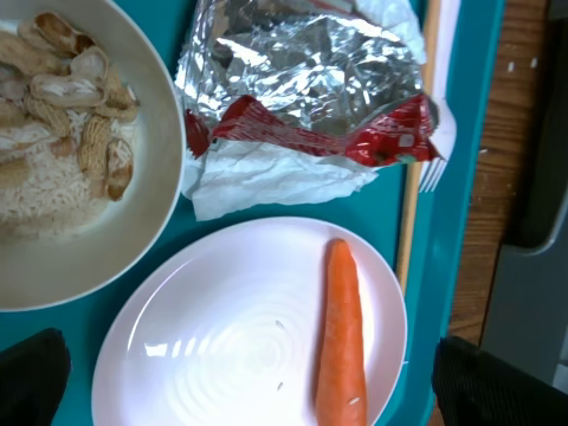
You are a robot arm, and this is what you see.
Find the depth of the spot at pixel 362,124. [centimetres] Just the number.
17.2

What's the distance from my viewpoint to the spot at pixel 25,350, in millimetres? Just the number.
74

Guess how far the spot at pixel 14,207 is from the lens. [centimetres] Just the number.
15.6

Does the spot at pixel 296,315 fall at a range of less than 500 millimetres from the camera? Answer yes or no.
yes

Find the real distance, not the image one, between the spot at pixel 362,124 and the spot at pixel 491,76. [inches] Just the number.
5.6

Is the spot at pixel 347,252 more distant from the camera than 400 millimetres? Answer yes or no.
no

